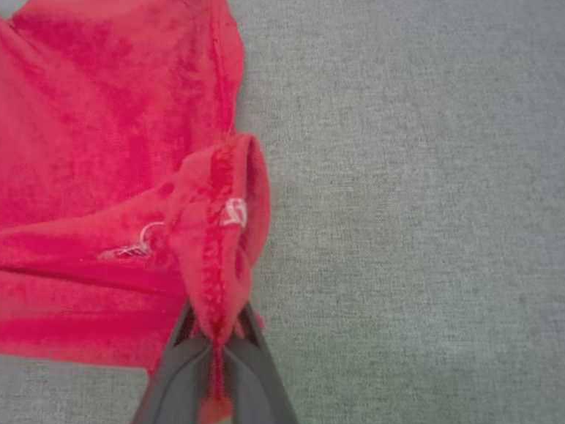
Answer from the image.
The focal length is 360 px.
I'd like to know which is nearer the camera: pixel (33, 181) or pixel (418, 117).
pixel (33, 181)
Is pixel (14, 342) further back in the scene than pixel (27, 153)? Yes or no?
No
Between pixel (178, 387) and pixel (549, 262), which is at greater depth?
pixel (549, 262)
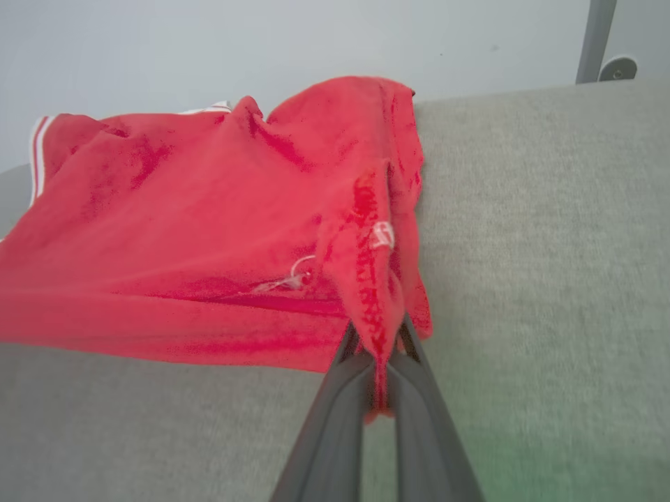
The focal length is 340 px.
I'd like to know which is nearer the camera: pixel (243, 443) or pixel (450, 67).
pixel (243, 443)
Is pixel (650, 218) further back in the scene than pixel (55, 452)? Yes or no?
No
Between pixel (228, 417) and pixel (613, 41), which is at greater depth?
pixel (613, 41)
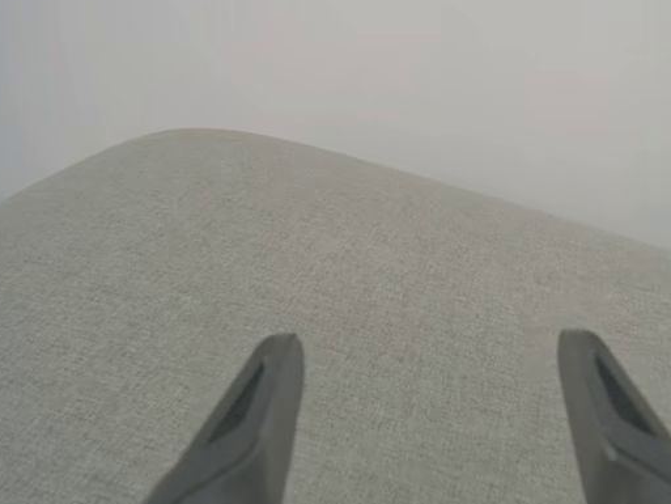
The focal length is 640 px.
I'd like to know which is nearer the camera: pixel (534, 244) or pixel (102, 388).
pixel (102, 388)
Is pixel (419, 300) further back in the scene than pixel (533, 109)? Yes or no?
No
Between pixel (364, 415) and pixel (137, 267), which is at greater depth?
pixel (137, 267)
